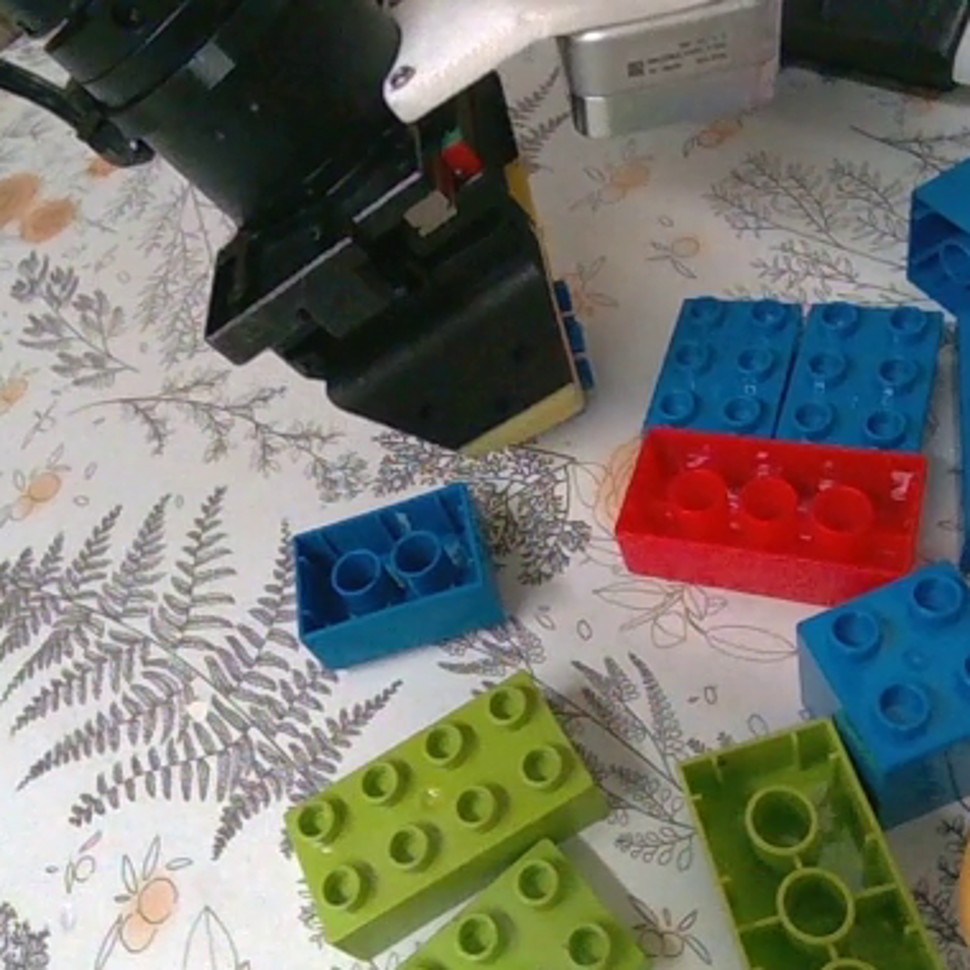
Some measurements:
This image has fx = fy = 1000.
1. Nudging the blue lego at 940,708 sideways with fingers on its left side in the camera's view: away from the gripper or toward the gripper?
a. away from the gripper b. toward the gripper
a
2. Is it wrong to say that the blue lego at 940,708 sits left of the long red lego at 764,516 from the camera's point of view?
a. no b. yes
b
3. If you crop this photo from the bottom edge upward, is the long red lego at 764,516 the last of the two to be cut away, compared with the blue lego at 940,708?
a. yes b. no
a
